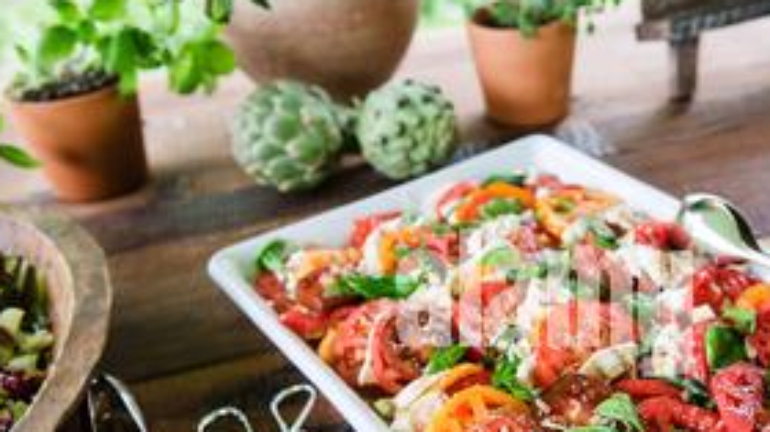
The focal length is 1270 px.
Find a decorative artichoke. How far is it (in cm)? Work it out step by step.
Position in the image: (290, 136)
Opposite edges: (232, 138), (353, 133)
Apparent size = √((353 − 232)² + (138 − 133)²) = 121 px
Real size ≈ 10.0 cm
Distance = focal length × real size ÷ apparent size = 1270 × 10.0 ÷ 121 = 105.0 cm
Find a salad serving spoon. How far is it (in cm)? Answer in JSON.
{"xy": [746, 246], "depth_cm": 85.6}
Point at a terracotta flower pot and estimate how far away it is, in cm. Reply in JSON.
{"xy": [328, 9], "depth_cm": 107.5}
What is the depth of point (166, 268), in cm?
101.7
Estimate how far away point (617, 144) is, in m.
1.140
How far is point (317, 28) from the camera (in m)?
1.085
